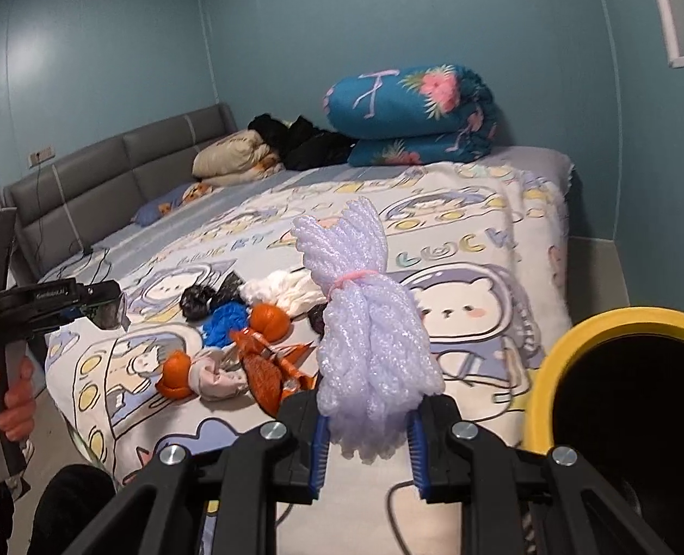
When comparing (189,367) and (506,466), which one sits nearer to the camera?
(506,466)

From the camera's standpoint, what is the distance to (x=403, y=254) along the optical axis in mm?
521

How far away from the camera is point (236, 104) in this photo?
229.3 cm

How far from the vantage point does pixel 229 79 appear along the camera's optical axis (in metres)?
2.194

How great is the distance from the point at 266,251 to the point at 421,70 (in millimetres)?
985

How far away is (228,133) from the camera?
7.908 feet

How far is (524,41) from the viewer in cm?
109.2

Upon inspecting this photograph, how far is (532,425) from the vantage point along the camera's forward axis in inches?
7.47

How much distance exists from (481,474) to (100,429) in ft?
1.414

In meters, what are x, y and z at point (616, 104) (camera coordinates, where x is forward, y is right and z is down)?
(0.981, 1.230, -0.809)

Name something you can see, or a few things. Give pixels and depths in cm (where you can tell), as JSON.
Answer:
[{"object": "bed", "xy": [369, 535], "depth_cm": 16.7}, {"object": "blue glove", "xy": [226, 323]}, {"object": "yellow-rimmed bin", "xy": [658, 434]}]

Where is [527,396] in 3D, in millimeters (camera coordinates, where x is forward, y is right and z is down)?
(247, 160, 105)

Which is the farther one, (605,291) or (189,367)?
(605,291)

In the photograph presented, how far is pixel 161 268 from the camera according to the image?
0.792 m

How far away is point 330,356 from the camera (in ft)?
0.376

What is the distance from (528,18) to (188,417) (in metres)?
1.827

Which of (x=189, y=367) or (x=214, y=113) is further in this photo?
(x=214, y=113)

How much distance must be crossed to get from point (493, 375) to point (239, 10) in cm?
273.7
